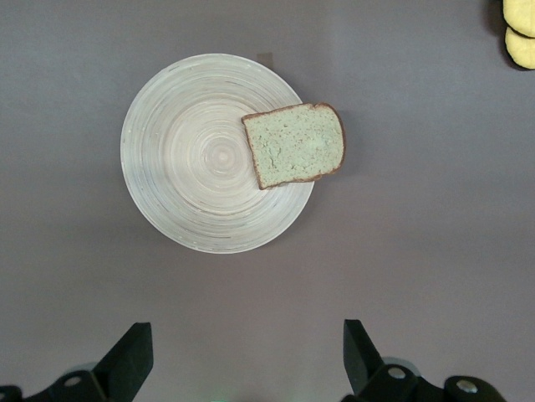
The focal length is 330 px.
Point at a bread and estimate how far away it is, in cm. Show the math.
Location: (298, 145)
Edge pixels: (252, 153), (343, 134)
Apparent span = √((343 - 252)² + (153 - 134)²) = 93 px
True span ≈ 14.0 cm
Depth = focal length × true span / apparent span = 330 × 14.0 / 93 = 49.7 cm
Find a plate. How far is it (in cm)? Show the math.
Location: (200, 158)
Edge pixels: (198, 55), (229, 252)
Apparent span = √((229 - 198)² + (252 - 55)²) = 199 px
True span ≈ 30.2 cm
Depth = focal length × true span / apparent span = 330 × 30.2 / 199 = 50.1 cm
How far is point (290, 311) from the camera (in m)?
0.596
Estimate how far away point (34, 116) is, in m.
0.524
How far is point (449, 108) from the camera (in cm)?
49.9
